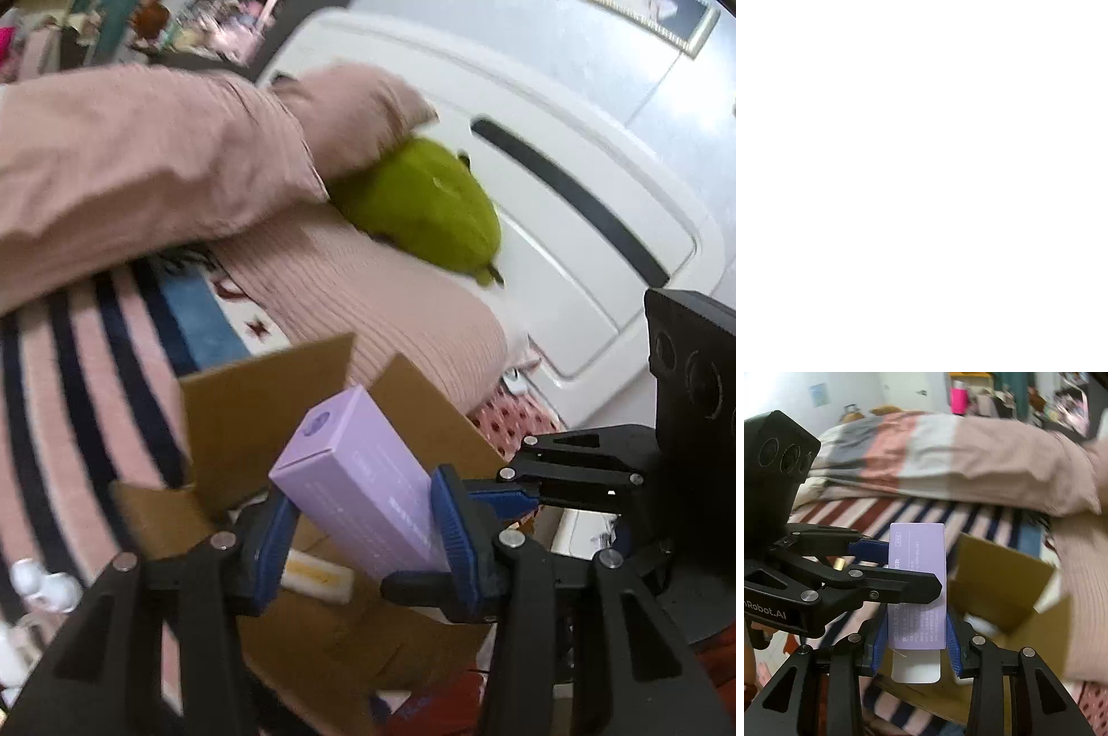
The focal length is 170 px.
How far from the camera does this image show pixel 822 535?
10.9cm

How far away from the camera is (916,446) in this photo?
18.56 inches

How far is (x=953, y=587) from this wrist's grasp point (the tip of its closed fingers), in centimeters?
12.9

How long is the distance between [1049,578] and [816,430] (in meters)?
2.517

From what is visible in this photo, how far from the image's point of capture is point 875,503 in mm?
566

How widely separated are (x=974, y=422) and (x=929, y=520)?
15.57 inches

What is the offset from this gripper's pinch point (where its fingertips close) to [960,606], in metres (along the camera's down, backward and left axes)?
(0.044, -0.150, -0.066)

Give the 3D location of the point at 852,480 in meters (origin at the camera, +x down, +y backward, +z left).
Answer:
(-0.281, -0.564, 0.268)

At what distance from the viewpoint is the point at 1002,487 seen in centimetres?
39.7

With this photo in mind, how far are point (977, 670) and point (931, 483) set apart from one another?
49.2cm

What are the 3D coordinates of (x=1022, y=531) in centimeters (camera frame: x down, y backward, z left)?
(-6.6, -42.7, -27.2)

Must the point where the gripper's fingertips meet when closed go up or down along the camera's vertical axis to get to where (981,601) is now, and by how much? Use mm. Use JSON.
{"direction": "down", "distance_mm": 26}

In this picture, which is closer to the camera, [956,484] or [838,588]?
[838,588]

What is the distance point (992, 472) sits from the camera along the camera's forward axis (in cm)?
38.5

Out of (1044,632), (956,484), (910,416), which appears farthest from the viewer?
(910,416)

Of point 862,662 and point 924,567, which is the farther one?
point 924,567

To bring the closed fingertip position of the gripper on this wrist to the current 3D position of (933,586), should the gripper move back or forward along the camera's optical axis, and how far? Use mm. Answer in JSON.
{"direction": "back", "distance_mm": 41}

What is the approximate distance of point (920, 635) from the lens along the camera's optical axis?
0.314ft

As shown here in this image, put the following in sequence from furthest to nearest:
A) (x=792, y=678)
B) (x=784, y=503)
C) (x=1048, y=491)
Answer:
1. (x=1048, y=491)
2. (x=784, y=503)
3. (x=792, y=678)

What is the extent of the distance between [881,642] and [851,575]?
4.0 cm

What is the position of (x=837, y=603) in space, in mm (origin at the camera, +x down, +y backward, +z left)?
(19, -59, 34)

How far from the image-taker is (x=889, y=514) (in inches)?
20.44

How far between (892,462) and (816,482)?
1.149ft

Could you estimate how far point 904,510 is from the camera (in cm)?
52.5

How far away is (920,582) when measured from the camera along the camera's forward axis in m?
0.083

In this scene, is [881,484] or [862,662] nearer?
[862,662]

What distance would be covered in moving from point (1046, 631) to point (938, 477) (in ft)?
1.467
